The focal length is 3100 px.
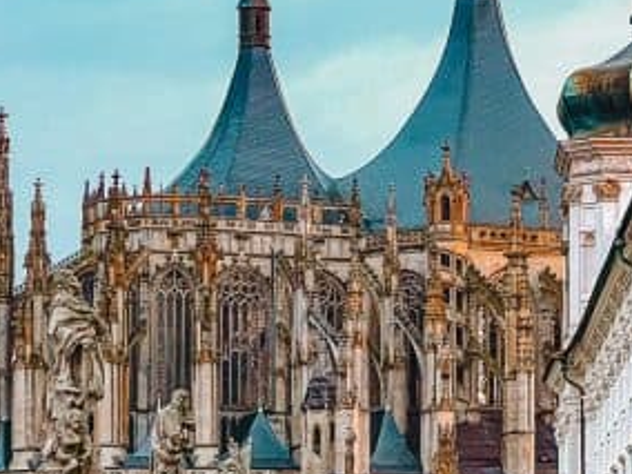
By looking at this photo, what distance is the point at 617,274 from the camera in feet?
226

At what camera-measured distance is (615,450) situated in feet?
241

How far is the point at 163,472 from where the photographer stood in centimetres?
3862

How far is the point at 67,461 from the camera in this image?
90.9 feet

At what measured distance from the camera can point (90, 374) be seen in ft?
89.3

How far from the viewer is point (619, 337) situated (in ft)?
237

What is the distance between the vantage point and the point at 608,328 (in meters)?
76.4
